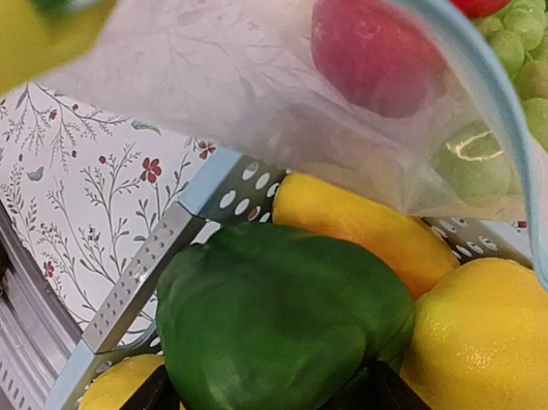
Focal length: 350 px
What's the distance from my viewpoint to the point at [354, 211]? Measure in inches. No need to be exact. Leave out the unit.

5

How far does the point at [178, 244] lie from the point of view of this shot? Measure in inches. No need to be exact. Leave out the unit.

5

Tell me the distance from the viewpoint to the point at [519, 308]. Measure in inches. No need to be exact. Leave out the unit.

3

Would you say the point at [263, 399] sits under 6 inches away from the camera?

yep

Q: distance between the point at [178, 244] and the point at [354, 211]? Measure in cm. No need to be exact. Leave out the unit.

7

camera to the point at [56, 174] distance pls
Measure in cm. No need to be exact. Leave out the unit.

27

